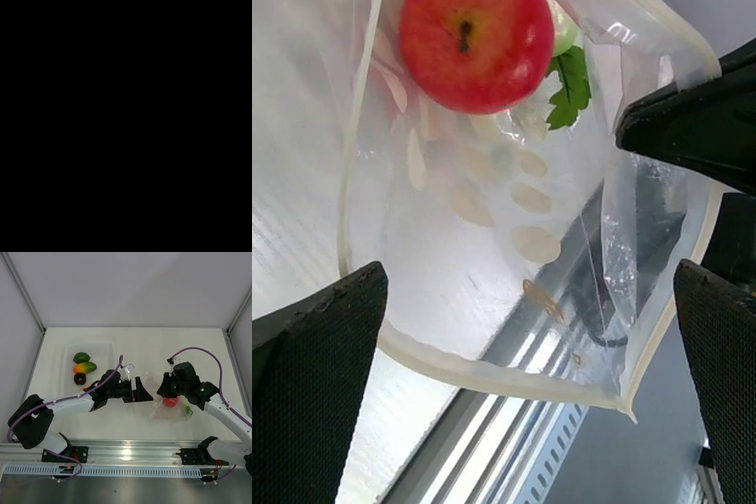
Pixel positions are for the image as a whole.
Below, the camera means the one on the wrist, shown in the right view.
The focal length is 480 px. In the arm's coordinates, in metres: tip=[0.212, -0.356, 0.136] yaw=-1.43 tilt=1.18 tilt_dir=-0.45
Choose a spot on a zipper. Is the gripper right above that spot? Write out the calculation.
Zipper: at (351, 139)
Spot straight below the gripper: (312, 252)
Offset right in the image: about 0.019 m
Offset up in the image: about 0.056 m
Image right, in the arm's axes = (cos(yaw), sin(yaw)) = (cos(-1.43), sin(-1.43)) = (0.140, -0.990)
Image up, in the arm's axes = (-sin(yaw), cos(yaw)) = (0.990, 0.140)
Move = offset right * image right + offset up * image up = 0.019 * (0.140, -0.990) + 0.056 * (0.990, 0.140) = (0.058, -0.011) m
Target = tip + move = (0.212, -0.356) + (0.058, -0.011) = (0.270, -0.367) m
Length of the move = sqrt(0.058^2 + (-0.011)^2) = 0.059 m
Lined up (within 0.02 m)? 0.059 >= 0.02, so no
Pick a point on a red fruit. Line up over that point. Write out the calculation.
Red fruit: at (475, 31)
Spot straight below the gripper: (312, 252)
Offset right in the image: about 0.055 m
Offset up in the image: about 0.109 m
Image right, in the arm's axes = (cos(yaw), sin(yaw)) = (cos(-1.43), sin(-1.43)) = (0.140, -0.990)
Image up, in the arm's axes = (-sin(yaw), cos(yaw)) = (0.990, 0.140)
Move = offset right * image right + offset up * image up = 0.055 * (0.140, -0.990) + 0.109 * (0.990, 0.140) = (0.116, -0.039) m
Target = tip + move = (0.212, -0.356) + (0.116, -0.039) = (0.328, -0.395) m
Length of the move = sqrt(0.116^2 + (-0.039)^2) = 0.122 m
Lined up already (within 0.02 m)? 0.122 >= 0.02, so no
